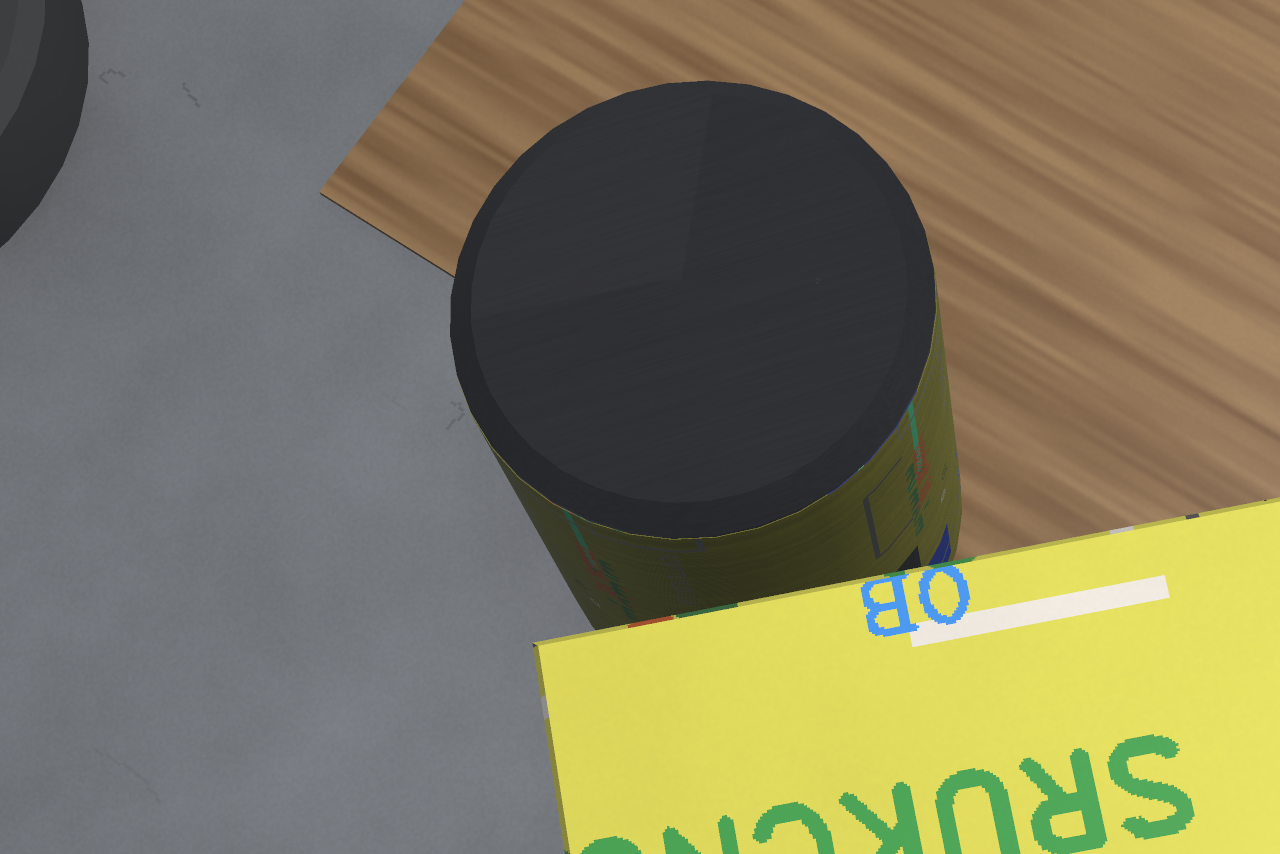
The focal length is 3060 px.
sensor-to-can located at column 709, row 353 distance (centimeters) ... 45
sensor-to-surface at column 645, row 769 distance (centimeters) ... 39
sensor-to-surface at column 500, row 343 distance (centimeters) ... 46
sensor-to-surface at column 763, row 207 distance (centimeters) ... 46
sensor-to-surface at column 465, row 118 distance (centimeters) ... 60
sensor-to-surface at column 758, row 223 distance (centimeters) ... 46
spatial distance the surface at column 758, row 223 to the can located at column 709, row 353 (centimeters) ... 2
